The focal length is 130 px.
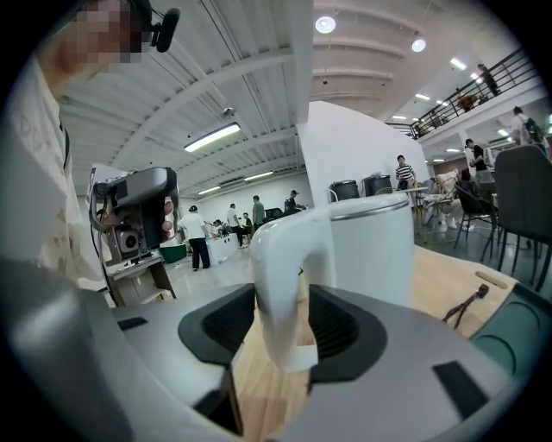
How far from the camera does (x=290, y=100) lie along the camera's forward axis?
1.825 meters

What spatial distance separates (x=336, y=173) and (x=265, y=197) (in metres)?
2.876

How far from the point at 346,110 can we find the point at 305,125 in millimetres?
1447

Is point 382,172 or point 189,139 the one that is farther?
point 382,172

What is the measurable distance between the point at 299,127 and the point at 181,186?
184.19 inches

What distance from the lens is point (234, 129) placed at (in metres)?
1.905

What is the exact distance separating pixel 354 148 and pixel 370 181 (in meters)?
0.917

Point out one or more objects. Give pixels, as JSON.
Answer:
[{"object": "white handle", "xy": [279, 285]}]

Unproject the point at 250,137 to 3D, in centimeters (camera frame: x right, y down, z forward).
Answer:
(-65.2, -198.3, 278.0)

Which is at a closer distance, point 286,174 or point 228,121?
point 228,121

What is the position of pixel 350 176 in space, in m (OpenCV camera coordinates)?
(1.642, -0.993, 2.639)

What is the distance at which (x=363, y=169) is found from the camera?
2.632m

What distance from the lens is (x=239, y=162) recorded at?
3974 millimetres

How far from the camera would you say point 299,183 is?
16.023 ft

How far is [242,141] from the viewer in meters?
2.926

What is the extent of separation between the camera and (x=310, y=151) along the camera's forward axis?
2.563 meters

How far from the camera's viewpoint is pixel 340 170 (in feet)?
8.605
